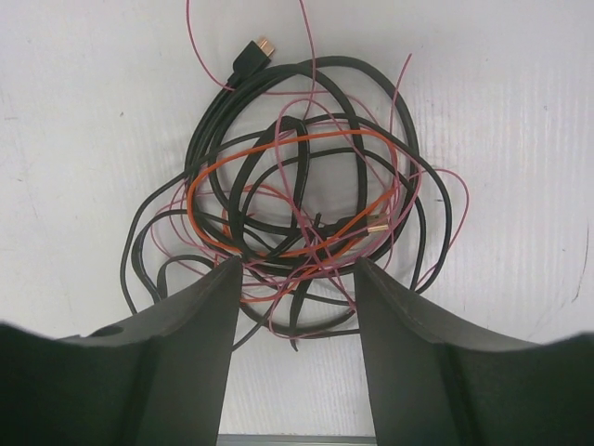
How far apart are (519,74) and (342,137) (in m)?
0.10

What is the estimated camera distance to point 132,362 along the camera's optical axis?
0.05m

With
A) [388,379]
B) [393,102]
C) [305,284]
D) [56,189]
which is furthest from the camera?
[56,189]

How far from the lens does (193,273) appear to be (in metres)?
0.26

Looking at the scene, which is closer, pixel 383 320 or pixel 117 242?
pixel 383 320

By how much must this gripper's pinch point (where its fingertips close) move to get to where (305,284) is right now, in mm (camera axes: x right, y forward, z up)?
(6, 90, -20)

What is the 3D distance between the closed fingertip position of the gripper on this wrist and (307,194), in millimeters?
97

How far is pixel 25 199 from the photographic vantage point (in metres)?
0.27

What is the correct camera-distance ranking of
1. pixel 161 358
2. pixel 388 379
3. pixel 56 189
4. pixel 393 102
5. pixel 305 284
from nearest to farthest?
pixel 161 358
pixel 388 379
pixel 393 102
pixel 305 284
pixel 56 189

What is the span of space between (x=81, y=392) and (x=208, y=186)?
20.8cm

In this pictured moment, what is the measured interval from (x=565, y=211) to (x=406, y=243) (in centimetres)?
9.6

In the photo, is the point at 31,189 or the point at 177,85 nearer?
the point at 177,85

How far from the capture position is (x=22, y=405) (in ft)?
0.12

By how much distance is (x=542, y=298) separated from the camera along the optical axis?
233 mm

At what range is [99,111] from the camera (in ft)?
0.80

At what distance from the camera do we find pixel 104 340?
66 millimetres

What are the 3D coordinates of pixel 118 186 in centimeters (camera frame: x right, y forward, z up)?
(-12.7, 25.5, 2.9)

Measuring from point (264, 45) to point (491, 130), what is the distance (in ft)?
0.47

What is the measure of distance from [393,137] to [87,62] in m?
0.20

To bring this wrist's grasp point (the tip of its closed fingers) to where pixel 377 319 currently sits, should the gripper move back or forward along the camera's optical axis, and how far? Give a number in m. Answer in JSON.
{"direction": "back", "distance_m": 0.050}

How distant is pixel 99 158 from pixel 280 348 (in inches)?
7.41

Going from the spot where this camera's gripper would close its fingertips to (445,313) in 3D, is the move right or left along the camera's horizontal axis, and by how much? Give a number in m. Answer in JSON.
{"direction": "right", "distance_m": 0.038}

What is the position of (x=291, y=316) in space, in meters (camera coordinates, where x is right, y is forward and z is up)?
(-0.004, 0.250, -0.061)

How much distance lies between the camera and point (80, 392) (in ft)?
0.15

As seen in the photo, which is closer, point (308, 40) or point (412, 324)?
point (412, 324)

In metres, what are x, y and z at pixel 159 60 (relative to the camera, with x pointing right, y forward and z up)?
(-0.089, 0.229, 0.107)

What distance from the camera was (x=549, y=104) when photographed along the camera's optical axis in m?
0.20
